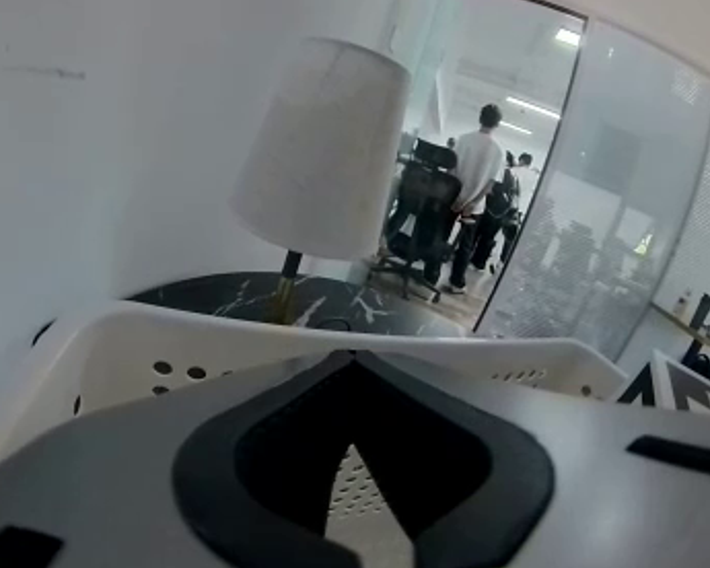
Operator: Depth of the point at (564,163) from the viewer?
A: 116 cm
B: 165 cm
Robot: B
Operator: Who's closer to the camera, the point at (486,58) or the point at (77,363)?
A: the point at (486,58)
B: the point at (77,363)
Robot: B
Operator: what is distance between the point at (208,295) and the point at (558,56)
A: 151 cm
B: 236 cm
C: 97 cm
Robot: B
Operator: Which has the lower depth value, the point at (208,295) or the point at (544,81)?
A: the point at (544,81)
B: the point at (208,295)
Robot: B
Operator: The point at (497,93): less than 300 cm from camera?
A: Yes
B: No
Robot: A
